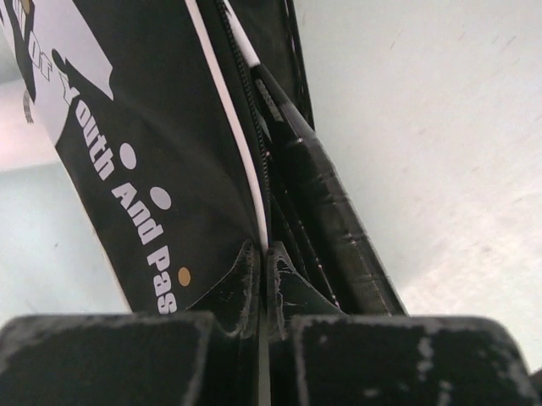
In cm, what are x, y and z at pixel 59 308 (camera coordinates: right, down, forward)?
(-21.4, 10.7, 36.4)

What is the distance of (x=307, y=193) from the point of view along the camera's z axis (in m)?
0.15

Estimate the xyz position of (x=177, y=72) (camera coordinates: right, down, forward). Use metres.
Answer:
(-0.037, -0.051, 0.142)

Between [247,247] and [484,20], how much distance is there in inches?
8.09

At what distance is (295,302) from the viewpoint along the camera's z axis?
0.276 feet

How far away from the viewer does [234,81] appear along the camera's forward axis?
129 millimetres

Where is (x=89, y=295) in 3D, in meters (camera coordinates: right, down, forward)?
(-0.176, 0.090, 0.349)

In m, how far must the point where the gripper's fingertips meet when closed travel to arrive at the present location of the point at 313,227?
0.02

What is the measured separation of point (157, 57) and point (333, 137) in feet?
0.47

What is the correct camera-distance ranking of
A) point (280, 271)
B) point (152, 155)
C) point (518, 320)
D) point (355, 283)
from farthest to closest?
point (518, 320) > point (152, 155) > point (355, 283) > point (280, 271)

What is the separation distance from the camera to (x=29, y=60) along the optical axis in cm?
20.6

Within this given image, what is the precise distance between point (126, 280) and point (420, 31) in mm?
233

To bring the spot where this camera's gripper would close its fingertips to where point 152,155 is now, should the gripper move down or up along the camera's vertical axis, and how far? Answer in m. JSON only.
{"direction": "up", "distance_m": 0.040}

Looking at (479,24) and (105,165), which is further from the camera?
(479,24)

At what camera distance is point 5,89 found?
0.900 ft

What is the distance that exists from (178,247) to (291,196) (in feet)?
0.20

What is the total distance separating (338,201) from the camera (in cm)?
14.8

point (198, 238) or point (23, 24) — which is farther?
point (23, 24)

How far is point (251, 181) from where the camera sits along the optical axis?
13.3 cm

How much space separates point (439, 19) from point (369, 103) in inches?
2.50

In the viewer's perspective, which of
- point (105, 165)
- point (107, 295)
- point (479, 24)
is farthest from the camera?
point (107, 295)

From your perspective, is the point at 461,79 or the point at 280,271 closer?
the point at 280,271

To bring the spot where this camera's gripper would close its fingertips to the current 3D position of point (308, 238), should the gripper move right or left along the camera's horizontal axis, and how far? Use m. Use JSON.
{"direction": "right", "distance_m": 0.018}

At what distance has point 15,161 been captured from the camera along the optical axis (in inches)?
11.81

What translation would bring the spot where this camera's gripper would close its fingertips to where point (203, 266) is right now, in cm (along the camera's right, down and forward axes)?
(-2.8, 1.1, 1.5)

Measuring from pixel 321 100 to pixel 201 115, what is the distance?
0.437 feet

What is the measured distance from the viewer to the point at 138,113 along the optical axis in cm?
16.4
